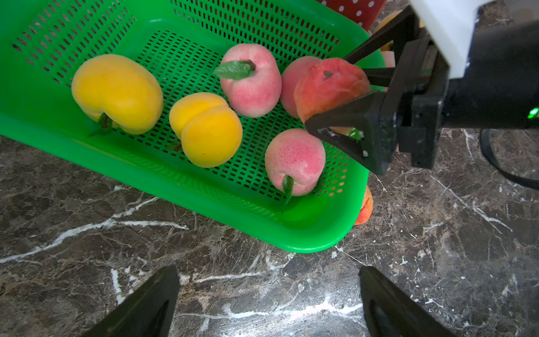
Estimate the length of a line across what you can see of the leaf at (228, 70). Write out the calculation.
True size ≈ 4.8 cm
Opposite edges: (213, 71), (255, 69)
Size in the image = √((255 − 213)² + (71 − 69)²) = 42 px
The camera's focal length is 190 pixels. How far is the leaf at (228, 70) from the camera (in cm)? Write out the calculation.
Depth = focal length × true size / size in the image = 190 × 4.8 / 42 = 21.7 cm
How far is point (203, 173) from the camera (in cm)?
25.5
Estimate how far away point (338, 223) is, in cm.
17.8
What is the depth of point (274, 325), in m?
0.238
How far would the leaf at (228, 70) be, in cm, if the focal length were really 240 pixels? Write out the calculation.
Depth = focal length × true size / size in the image = 240 × 4.8 / 42 = 27.4 cm
